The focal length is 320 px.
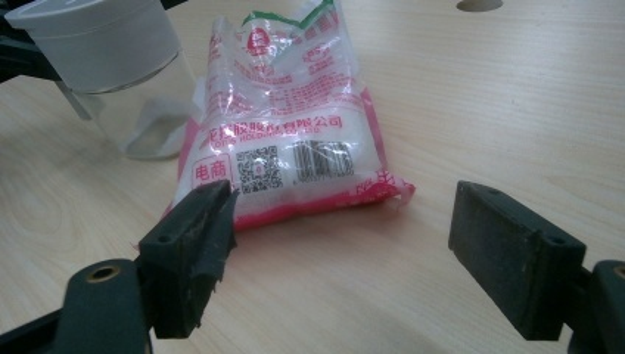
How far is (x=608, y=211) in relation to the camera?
164 millimetres

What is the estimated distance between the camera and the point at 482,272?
0.279 feet

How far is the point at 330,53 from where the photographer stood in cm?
22.6

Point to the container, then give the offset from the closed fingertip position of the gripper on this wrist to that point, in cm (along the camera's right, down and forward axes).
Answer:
[103, 44], offset (-13.4, -8.6, 7.9)

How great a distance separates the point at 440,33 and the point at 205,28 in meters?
0.340

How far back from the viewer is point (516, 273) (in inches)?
2.87

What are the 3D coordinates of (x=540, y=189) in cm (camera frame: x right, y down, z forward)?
(12.9, 0.7, 18.0)

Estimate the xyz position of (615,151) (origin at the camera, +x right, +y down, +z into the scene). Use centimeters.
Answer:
(18.1, -1.5, 19.0)

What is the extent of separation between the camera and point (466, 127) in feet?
0.747

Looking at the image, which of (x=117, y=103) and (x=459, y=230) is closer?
(x=459, y=230)

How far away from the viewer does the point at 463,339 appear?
0.134 meters

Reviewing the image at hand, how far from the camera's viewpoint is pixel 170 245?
0.064 m

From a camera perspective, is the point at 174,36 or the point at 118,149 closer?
the point at 174,36

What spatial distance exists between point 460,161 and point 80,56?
24.6 cm

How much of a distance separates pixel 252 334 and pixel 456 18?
380 mm

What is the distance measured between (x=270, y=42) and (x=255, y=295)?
18.5cm

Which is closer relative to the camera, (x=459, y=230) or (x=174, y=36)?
(x=459, y=230)

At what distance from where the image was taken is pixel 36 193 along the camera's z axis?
0.857ft
